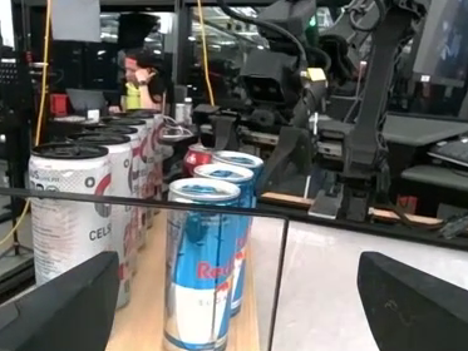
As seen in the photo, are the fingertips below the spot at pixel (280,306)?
No

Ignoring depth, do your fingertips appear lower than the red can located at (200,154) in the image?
Yes

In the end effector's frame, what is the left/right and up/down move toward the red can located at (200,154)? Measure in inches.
Left 0.4 in, down 2.6 in

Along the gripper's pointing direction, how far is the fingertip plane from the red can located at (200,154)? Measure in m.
0.389 m

